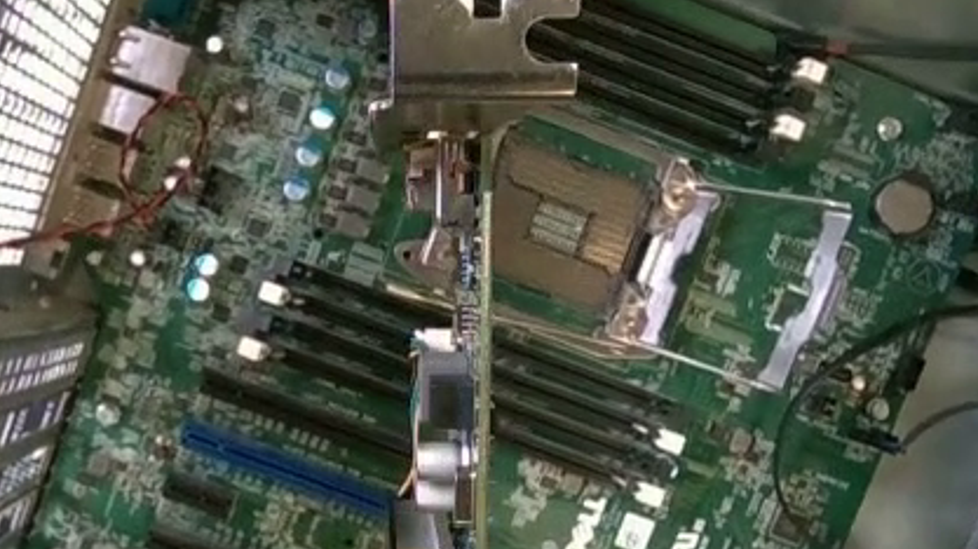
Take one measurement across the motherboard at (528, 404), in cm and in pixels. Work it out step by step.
True size ≈ 29.4 cm
Endpoints: (87, 240), (850, 524)
Size in the image = √((850 - 87)² + (524 - 240)²) = 814 px
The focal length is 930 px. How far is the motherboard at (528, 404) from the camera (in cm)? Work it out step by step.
Distance = focal length · true size / size in the image = 930 · 29.4 / 814 = 33.6 cm
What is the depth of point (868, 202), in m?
0.325
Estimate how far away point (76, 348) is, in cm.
31.7
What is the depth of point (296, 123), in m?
0.329
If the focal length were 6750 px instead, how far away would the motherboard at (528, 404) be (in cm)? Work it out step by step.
Distance = focal length · true size / size in the image = 6750 · 29.4 / 814 = 243.8 cm
